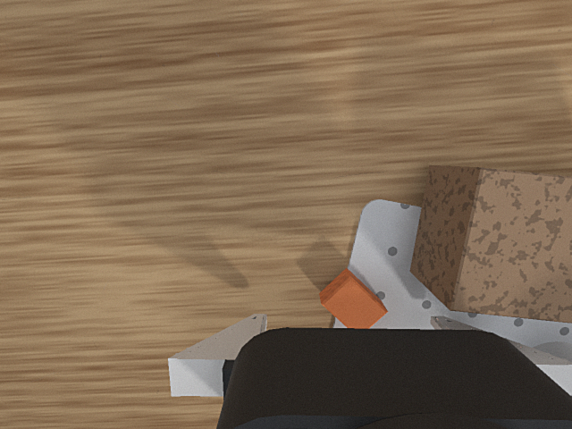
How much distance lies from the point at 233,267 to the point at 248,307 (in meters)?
0.025

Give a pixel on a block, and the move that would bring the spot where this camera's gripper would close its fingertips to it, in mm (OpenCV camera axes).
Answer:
(352, 301), offset (1, -11, -7)

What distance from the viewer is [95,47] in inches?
5.81

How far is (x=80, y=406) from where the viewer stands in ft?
0.610

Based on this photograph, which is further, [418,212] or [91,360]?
[91,360]

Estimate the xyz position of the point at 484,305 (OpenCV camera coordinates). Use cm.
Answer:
(7.8, 3.6, 11.8)

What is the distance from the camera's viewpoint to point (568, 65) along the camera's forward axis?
14.3cm

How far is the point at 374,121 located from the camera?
150mm

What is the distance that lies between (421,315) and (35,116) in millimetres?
231

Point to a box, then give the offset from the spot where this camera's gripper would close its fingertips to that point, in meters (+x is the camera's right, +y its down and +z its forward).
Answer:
(497,242), offset (0.047, -0.044, -0.045)

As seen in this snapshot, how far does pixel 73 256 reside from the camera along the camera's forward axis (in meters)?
0.168

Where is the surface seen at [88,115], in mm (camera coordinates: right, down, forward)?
(-101, -51, 154)

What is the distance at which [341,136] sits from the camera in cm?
15.2

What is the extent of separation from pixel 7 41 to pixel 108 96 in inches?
2.15

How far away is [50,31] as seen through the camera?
14.7 cm

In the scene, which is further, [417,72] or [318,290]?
[318,290]

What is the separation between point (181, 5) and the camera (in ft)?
0.469

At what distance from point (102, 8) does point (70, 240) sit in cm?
12.0
